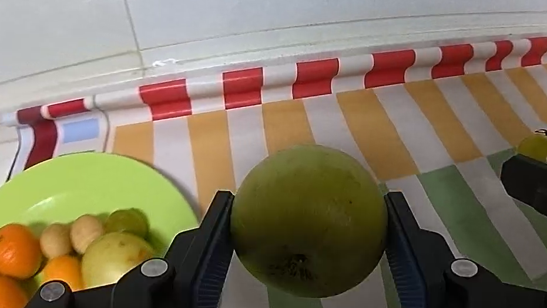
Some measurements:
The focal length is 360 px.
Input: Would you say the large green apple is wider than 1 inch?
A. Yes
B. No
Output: A
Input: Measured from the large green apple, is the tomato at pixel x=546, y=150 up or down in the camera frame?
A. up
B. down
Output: A
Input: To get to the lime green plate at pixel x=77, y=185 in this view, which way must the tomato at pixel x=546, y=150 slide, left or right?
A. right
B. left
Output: B
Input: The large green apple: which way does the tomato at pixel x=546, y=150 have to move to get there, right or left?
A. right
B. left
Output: B
